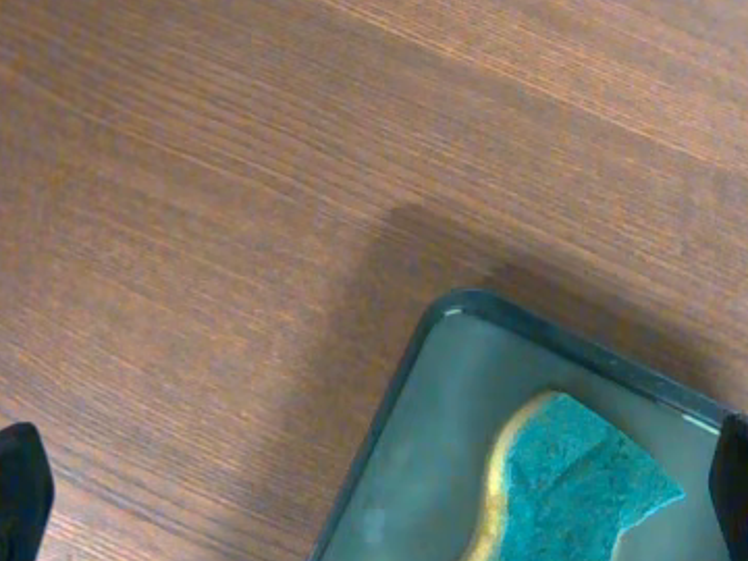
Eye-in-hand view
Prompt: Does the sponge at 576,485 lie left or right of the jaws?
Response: right

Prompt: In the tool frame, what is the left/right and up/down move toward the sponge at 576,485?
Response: right 8.4 centimetres, down 16.3 centimetres

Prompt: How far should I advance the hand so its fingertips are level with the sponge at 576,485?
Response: 14.4 centimetres

